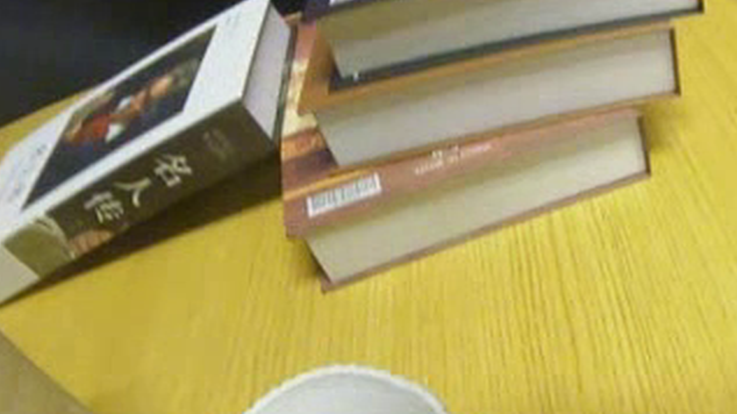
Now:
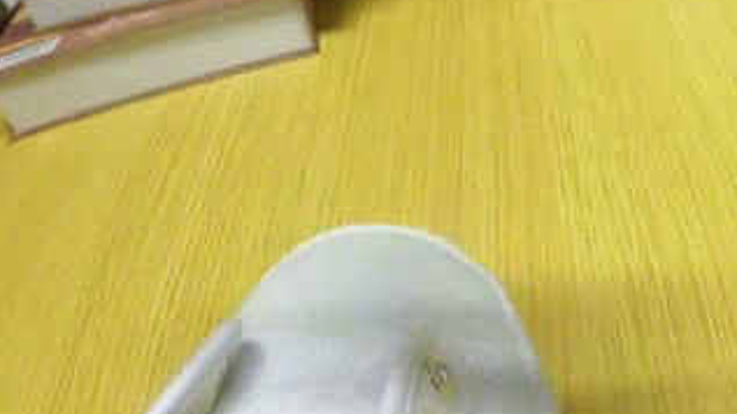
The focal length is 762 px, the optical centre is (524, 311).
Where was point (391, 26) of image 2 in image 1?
[705, 142]
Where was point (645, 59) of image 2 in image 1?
out of view
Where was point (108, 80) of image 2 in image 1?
[443, 218]
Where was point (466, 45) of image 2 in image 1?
out of view
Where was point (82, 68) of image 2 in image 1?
[414, 207]
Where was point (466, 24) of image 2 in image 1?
out of view
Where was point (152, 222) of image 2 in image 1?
[579, 360]
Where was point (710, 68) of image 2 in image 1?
out of view
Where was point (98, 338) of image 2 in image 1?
out of view
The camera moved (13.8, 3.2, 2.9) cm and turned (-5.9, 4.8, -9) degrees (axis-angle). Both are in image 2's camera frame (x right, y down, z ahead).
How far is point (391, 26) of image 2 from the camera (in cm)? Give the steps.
In image 1: (705, 142)
Lens distortion: too large to triangulate
Estimated depth ≈ 32.9 cm
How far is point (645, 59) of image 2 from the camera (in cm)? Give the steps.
In image 1: out of view, so can't triangulate
Estimated depth ≈ 29.9 cm
